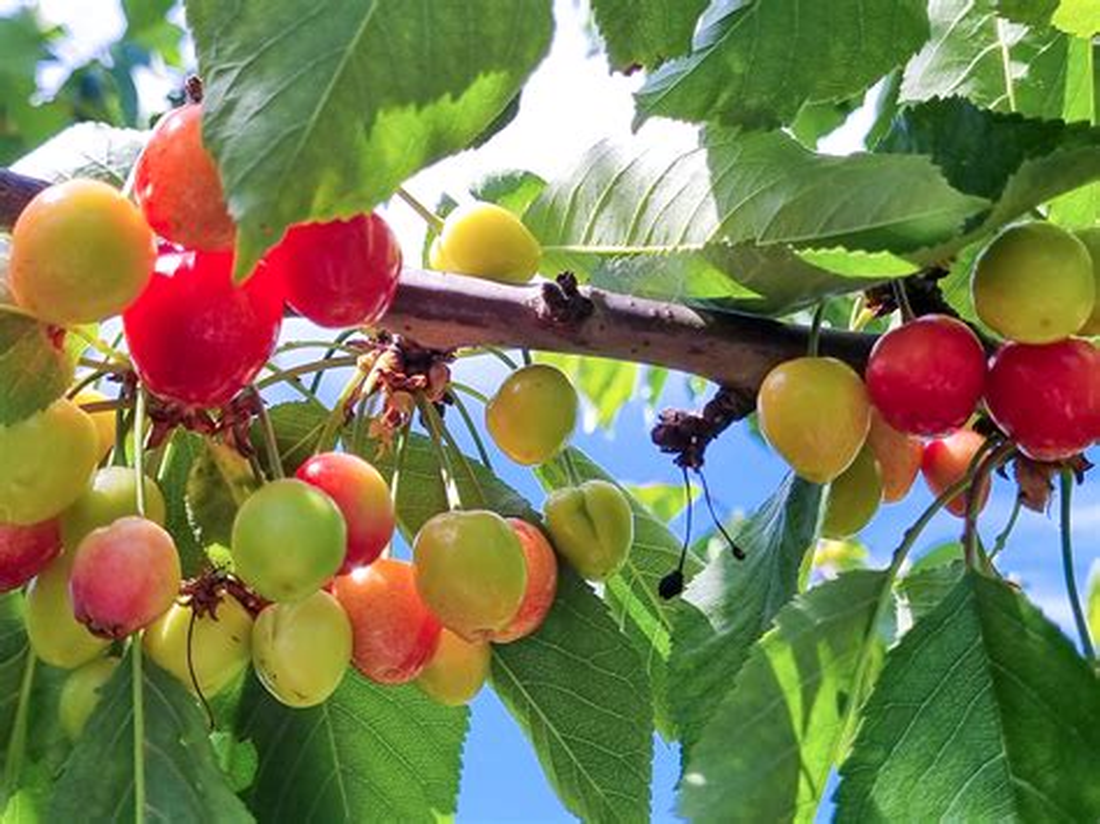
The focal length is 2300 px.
<question>Any idea how wide the unripe green cherry at [469, 572] is?</question>
<answer>0.016 m</answer>
<question>Which one is more distant from the lens: the cherry stem at [1068, 562] or the ripe red cherry at [203, 328]?</question>
<answer>the cherry stem</answer>
<question>Is the breadth of the ripe red cherry at [203, 328] smaller than 0.04 m?</question>
<answer>yes</answer>
<question>How far does the unripe green cherry at [469, 572] lie from the point of view of this shot?</question>
<answer>0.325 m</answer>
